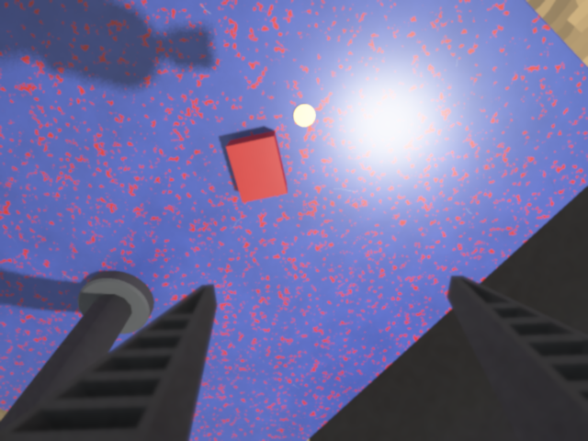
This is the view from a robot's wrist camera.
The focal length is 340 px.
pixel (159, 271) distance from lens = 441 mm
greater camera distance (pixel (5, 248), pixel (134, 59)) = pixel (5, 248)
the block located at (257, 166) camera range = 354 mm
